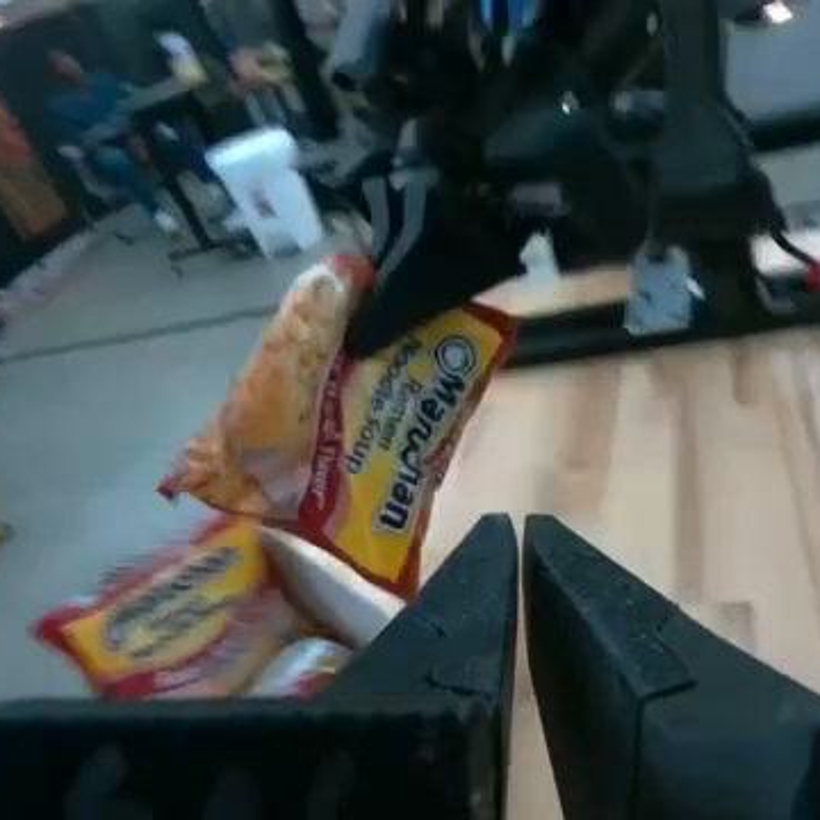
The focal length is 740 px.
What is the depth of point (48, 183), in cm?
523.0
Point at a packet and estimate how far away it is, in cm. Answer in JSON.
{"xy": [320, 454], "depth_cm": 30.8}
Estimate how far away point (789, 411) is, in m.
0.530
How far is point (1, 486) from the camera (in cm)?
303.8
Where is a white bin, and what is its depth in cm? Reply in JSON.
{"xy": [253, 160], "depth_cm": 425.5}
